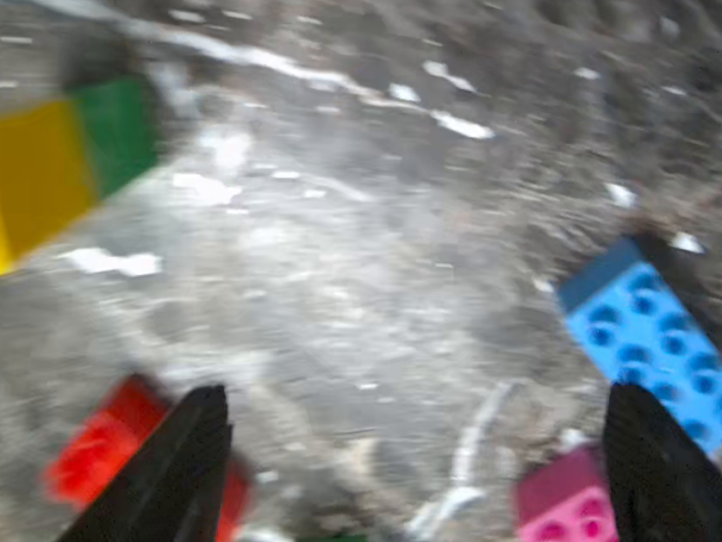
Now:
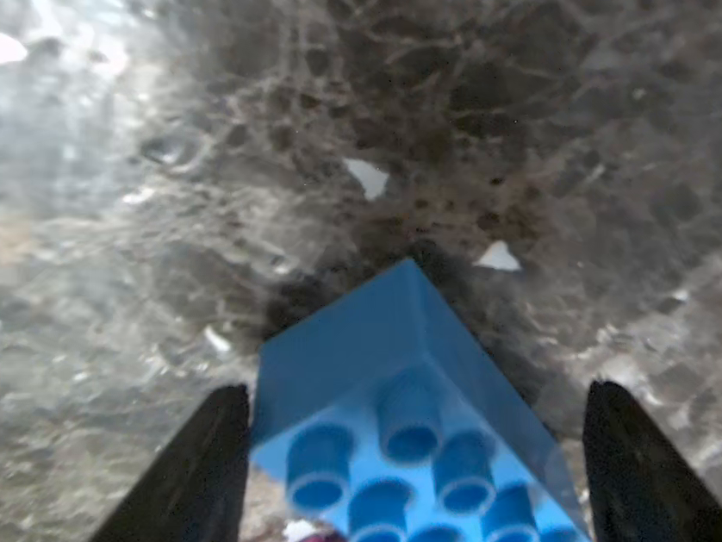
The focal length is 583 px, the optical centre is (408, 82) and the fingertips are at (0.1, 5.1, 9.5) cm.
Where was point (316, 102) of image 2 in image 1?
[599, 156]
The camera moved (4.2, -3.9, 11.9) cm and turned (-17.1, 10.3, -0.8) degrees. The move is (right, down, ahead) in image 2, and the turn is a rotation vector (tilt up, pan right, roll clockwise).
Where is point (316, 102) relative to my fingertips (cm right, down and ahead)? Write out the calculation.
In image 1: (599, 156)
Lens distortion: small
Without the rotation = (599, 156) rotated by (17.1, -10.3, 0.8) degrees = (489, -17)
Shift in x = 489 - 316 = 173 px
Pixels from centre = 489 - 408 = 81 px
Depth = (focal length × move right - pixels from centre × move ahead) / shift = (583 × 4.2 - 81 × 11.9) / 173 = (2448.6 - 963.9) / 173 = 1484.7 / 173 = 8.6 cm
Right of the camera = (x - centre x) × depth / focal length = (316 - 408) × 8.6 / 583 = -1.4 cm
Down from the camera = (y - centre y) × depth / focal length = (102 - 82) × 8.6 / 583 = 0.3 cm
From the fingertips = (right, down, depth) - fingertips = (-1.4, 0.3, 8.6) - (0.1, 5.1, 9.5) = (-1.5, -4.8, -0.9) cm
Between the fingers? no
